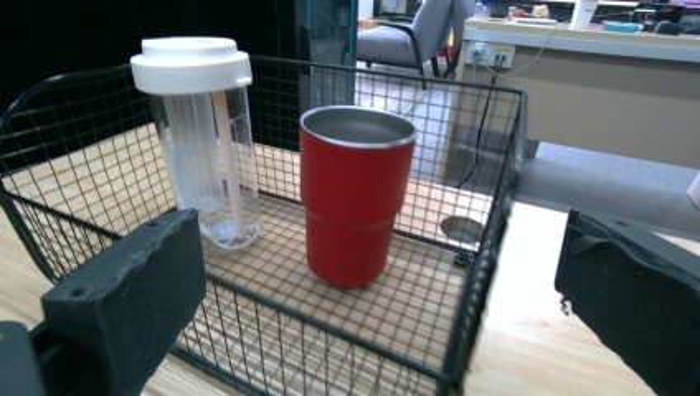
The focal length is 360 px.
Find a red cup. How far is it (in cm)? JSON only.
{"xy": [355, 198], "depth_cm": 24.1}
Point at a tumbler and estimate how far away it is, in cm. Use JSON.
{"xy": [202, 141], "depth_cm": 27.2}
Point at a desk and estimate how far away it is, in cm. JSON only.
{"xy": [593, 75], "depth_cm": 128.4}
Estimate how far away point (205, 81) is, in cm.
24.9
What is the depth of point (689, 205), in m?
1.666
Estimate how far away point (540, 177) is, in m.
1.868
